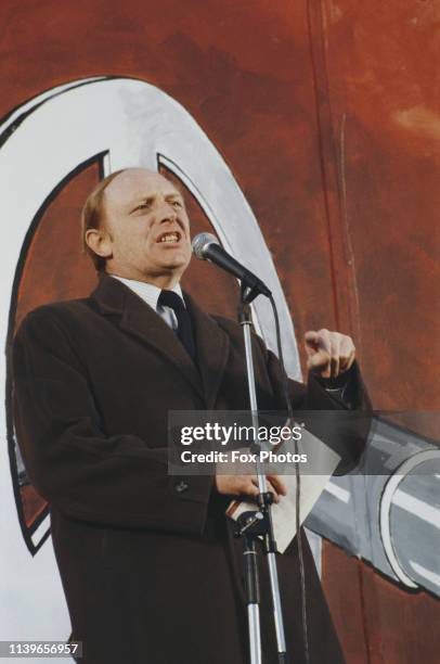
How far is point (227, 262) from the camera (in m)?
5.88
